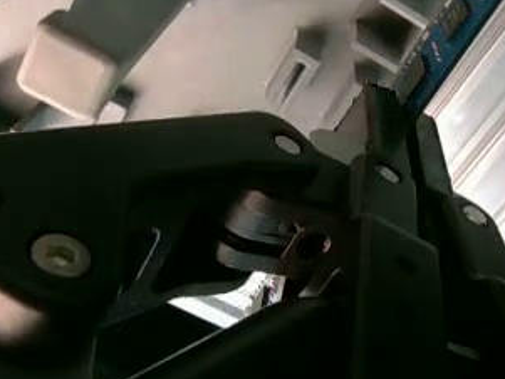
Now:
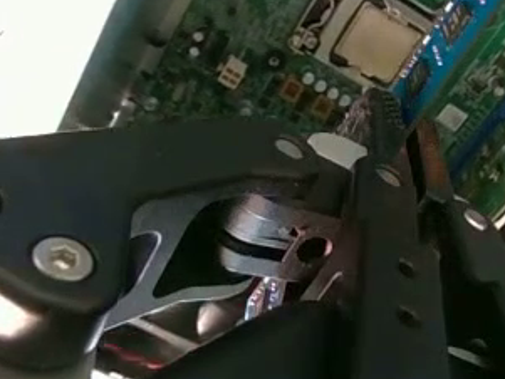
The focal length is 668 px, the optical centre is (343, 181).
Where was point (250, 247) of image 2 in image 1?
moved
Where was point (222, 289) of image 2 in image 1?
on the gripper
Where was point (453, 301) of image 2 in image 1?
on the gripper
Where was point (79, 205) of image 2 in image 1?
on the gripper
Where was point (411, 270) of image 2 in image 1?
on the gripper
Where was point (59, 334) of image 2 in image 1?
on the gripper
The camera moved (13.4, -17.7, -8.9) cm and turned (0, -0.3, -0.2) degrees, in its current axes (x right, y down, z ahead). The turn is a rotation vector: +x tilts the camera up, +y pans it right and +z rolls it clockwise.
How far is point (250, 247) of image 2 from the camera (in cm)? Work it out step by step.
Same point in image 1: it moved, so can't triangulate
Depth ≈ 11.5 cm
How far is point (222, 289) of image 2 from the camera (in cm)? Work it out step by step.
Same point in image 1: it moves with the camera, so can't triangulate
Depth ≈ 11.3 cm
